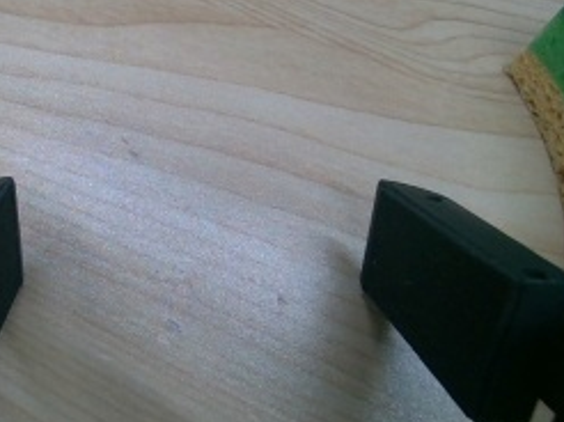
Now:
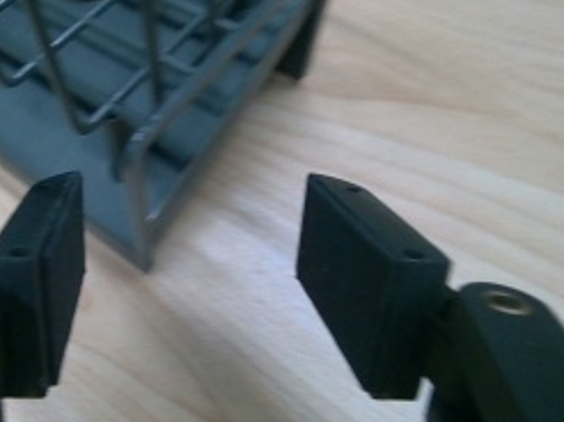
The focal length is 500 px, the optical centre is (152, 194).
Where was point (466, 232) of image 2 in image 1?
[255, 175]
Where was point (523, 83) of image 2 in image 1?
out of view
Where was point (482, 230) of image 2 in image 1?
[275, 169]
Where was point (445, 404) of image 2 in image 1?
on the gripper
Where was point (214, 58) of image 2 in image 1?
moved
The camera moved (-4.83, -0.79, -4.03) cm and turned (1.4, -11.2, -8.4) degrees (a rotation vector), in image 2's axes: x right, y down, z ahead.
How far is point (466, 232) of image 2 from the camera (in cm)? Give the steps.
In image 1: (255, 175)
Lens distortion: small
With the camera's turn undone = (255, 175) rotated by (-1.4, 11.2, 8.4) degrees = (363, 210)
Disparity in x = 363 - 466 = -103 px
Pixels from centre = 363 - 152 = 211 px
Depth = (focal length * move right - pixels from centre * move ahead) / disparity = (500 * (-4.83) - 211 * (-4.03)) / (-103) = (-2415 - (-850.33)) / (-103) = -1564.67 / (-103) = 15.2 cm
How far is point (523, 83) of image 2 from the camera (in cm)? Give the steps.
In image 1: out of view, so can't triangulate
Depth by eye ~ 17.5 cm
